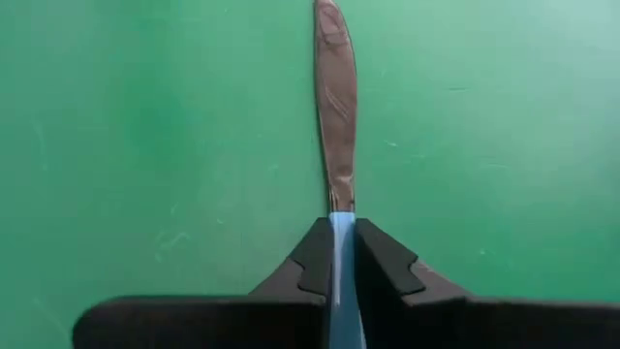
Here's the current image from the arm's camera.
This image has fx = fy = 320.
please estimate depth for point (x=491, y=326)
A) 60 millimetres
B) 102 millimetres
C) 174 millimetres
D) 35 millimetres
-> D
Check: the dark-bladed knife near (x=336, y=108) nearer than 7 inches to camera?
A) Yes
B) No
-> A
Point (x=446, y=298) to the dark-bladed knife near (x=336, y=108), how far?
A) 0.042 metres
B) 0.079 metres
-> B
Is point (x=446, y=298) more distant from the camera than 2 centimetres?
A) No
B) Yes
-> B
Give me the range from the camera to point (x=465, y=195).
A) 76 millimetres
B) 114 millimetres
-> B
